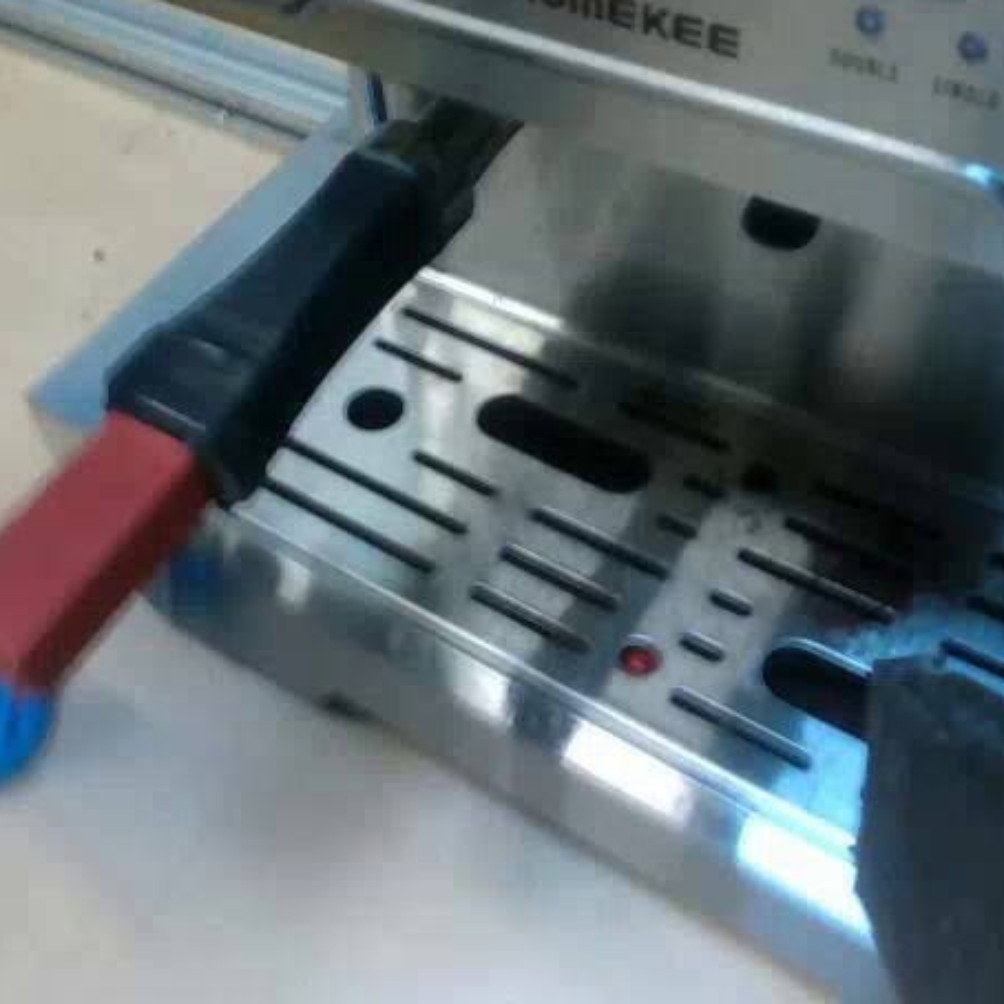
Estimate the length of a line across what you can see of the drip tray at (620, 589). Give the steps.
Physical size: about 13.5 cm
Opposite edges: (520, 802), (743, 399)
Size in pixels = sqrt((743 - 520)^2 + (802 - 399)^2) = 461 px
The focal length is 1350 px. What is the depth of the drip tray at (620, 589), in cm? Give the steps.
Distance = focal length * physical size / size in pixels = 1350 * 13.5 / 461 = 39.5 cm
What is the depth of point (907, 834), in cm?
10.1
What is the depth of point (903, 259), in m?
0.34
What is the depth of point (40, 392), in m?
0.45
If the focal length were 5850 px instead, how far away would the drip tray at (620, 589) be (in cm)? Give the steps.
Distance = focal length * physical size / size in pixels = 5850 * 13.5 / 461 = 171.3 cm
